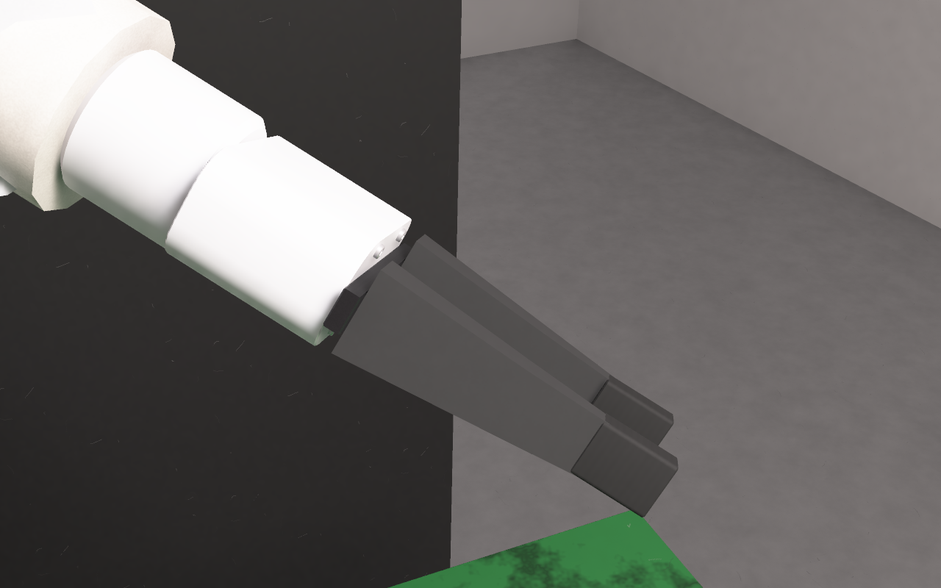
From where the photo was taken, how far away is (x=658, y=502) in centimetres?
188.8

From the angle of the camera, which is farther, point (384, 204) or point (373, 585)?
point (373, 585)

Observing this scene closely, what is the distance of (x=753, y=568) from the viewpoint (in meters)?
1.762

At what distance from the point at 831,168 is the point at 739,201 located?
347 millimetres

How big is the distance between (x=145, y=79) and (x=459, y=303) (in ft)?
0.418

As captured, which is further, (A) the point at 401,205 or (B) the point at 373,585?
(B) the point at 373,585

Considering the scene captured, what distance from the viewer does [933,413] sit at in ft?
6.952

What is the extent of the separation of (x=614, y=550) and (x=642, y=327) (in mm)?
1607

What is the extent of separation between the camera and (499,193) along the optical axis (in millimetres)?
2873

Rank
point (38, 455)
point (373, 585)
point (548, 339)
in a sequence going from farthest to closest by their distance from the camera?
point (373, 585) > point (38, 455) > point (548, 339)

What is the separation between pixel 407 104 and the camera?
37.47 inches

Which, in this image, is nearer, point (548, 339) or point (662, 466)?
point (662, 466)

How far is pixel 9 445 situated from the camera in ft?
3.110

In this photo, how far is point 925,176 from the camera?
9.088 feet

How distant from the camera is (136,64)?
35.8 cm

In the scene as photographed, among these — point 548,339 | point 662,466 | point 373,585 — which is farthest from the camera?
point 373,585

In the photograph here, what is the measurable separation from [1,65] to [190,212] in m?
0.072

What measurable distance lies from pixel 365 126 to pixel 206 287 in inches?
7.57

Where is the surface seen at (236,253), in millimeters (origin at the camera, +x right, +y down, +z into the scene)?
(-71, -12, 340)

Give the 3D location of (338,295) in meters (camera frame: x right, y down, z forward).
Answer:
(-0.040, 0.001, 0.338)

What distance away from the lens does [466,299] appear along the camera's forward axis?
0.392 metres

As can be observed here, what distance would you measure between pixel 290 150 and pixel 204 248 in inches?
2.37

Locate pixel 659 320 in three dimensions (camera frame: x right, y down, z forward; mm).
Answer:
(400, 57, 2374)
